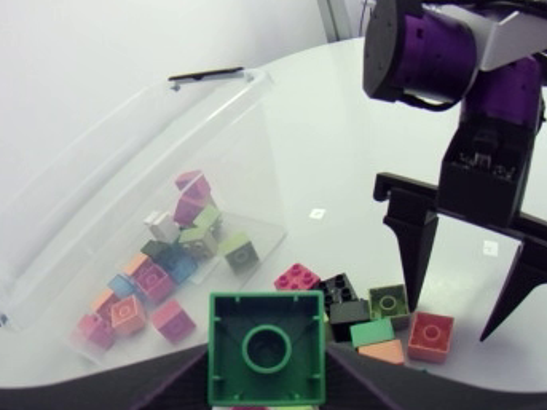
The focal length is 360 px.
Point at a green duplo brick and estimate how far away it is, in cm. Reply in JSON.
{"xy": [268, 346], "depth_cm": 9.7}
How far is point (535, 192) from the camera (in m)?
0.33
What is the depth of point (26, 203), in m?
0.30
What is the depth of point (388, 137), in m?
0.47
